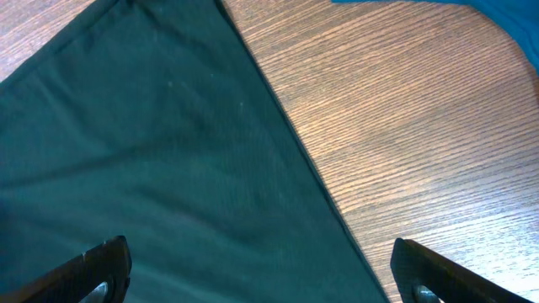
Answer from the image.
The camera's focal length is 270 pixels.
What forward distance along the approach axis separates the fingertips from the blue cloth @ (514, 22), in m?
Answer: 0.130m
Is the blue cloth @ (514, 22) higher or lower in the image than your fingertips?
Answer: higher
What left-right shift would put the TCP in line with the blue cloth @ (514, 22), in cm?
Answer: right by 16.5cm
